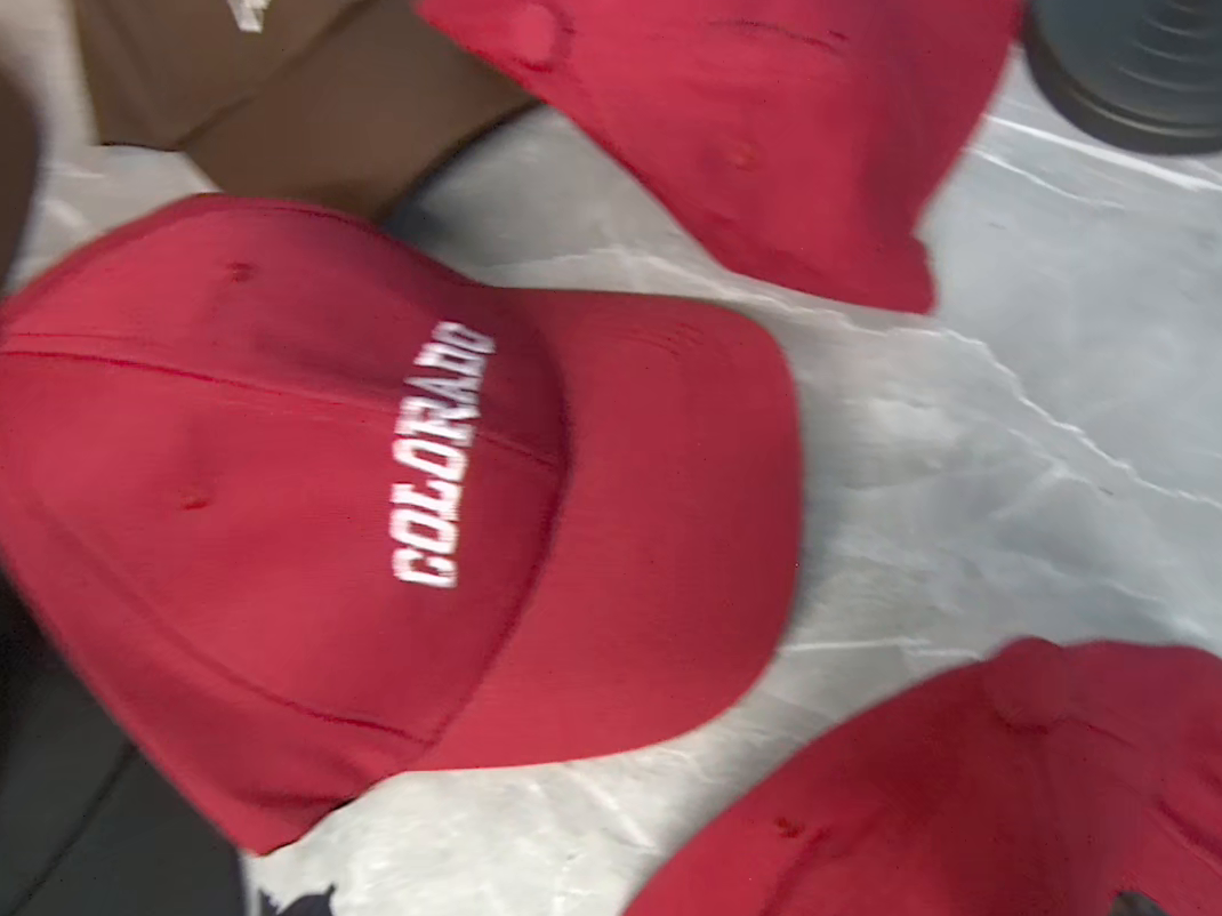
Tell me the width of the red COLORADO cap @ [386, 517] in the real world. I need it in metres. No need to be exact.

0.23

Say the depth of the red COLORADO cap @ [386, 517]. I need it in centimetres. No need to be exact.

21

